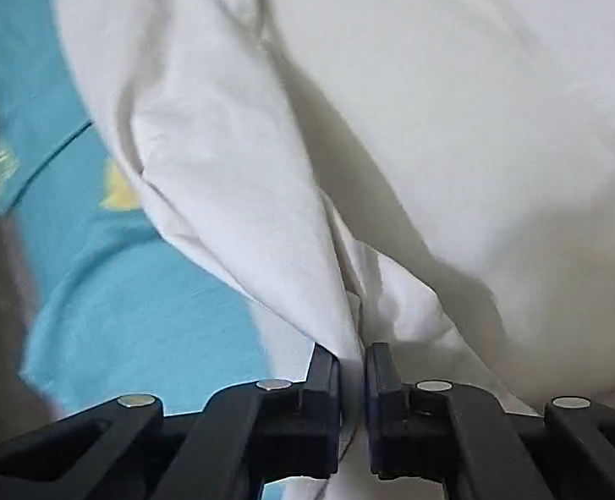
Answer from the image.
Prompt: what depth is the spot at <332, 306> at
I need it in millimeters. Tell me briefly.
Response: Roughly 155 millimetres from the viewpoint.

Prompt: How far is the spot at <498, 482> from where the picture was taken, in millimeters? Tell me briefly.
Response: Roughly 73 millimetres.

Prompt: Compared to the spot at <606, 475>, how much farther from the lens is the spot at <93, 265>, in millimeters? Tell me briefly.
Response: Just about 287 millimetres.

